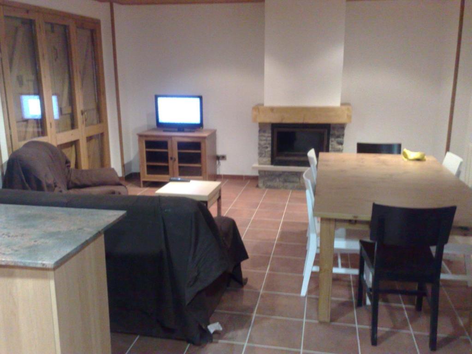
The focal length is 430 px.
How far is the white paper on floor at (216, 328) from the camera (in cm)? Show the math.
Edges: (208, 329), (221, 326)
Physical span ≈ 8.3 cm
Apparent span = √((221 - 208)² + (329 - 326)²) = 13 px
Depth = focal length · physical span / apparent span = 430 · 8.3 / 13 = 274.5 cm
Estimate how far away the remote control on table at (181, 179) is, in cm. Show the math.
Edges: (169, 179), (190, 179)
Physical span ≈ 21.7 cm
Apparent span = 190 - 169 = 21 px
Depth = focal length · physical span / apparent span = 430 · 21.7 / 21 = 444.3 cm
